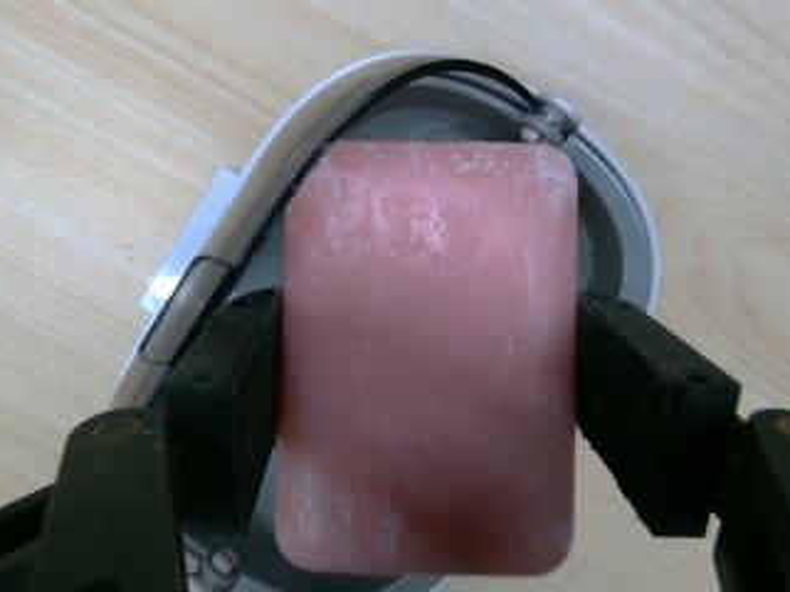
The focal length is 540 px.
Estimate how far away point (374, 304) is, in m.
0.079
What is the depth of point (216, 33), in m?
0.142
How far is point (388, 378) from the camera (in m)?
0.079
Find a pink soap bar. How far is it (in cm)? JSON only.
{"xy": [428, 299], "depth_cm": 7.9}
